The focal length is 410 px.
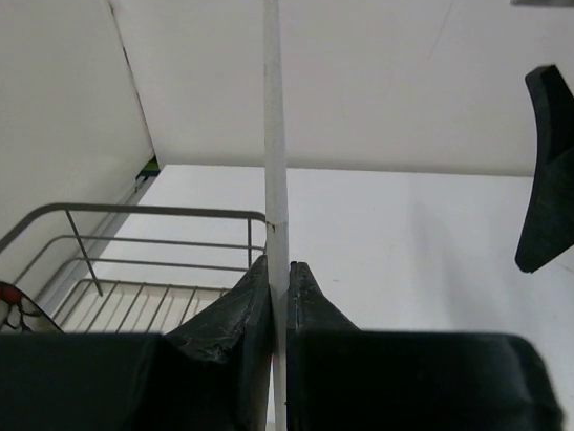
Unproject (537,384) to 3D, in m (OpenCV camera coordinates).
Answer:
(0.019, 0.013, 0.031)

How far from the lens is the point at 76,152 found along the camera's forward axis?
0.572m

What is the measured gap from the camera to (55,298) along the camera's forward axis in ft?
1.523

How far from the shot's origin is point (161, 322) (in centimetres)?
43.7

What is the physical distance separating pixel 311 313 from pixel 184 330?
29 mm

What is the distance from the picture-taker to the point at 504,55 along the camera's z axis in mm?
580

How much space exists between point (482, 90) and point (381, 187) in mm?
209

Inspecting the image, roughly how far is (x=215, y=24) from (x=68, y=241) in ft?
1.233

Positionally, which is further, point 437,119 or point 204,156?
point 204,156

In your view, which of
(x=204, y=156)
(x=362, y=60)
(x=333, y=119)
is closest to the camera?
(x=362, y=60)

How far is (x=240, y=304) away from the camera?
10.0cm

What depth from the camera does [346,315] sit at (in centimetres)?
47.0

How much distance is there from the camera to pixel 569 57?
0.567 m

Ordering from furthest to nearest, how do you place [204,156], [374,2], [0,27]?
[204,156], [374,2], [0,27]

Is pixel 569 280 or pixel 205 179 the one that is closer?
pixel 569 280

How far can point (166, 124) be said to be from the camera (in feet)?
2.444

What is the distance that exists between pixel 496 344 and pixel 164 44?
0.713 metres

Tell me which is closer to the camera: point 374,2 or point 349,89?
point 374,2

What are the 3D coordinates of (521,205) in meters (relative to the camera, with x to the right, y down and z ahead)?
(0.359, -0.016, 0.619)

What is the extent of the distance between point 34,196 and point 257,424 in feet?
1.679

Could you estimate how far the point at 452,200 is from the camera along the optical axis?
2.092ft

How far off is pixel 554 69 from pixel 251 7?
1.576 ft

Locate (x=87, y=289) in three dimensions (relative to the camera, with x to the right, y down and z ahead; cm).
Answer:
(-22.9, 8.6, 47.7)
